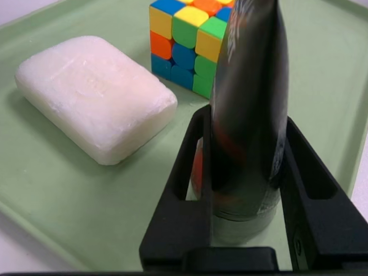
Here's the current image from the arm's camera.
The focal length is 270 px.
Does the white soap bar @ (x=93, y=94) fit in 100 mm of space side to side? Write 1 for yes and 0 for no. 1
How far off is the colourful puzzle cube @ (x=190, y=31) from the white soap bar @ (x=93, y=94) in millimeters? 69
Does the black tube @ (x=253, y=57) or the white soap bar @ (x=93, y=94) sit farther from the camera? white soap bar
